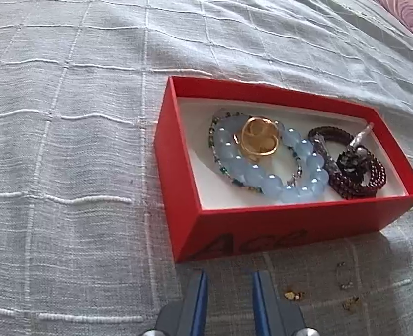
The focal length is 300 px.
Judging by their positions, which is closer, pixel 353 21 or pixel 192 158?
pixel 192 158

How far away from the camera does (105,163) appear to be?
187 mm

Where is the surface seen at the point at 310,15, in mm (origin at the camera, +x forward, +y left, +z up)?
(512, -192, 301)

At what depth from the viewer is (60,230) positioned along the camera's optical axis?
0.154 meters

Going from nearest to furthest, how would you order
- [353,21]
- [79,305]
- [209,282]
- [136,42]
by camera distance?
[79,305]
[209,282]
[136,42]
[353,21]

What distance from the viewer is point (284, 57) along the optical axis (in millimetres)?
350

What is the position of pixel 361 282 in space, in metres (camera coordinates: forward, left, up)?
(0.185, -0.110, -0.079)

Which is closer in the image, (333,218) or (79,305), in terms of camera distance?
(79,305)

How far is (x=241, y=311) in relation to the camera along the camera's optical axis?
0.507 feet

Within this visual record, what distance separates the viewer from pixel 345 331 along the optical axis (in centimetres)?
16.0

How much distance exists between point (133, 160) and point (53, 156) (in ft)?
0.181

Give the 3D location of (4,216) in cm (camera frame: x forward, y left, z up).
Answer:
(15.0, 12.1, -2.4)

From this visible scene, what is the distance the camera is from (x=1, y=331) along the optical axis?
0.112 m

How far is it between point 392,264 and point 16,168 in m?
0.283

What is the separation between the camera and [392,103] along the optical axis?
340 millimetres

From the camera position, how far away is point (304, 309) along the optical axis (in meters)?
0.162

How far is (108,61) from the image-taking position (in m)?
0.258

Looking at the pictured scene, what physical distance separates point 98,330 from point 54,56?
23.3 centimetres

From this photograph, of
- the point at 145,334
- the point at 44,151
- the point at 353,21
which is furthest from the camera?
the point at 353,21

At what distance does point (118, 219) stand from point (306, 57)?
321 millimetres

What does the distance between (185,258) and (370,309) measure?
0.449 feet

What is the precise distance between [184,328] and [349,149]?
0.179 metres

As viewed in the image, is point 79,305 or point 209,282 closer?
point 79,305
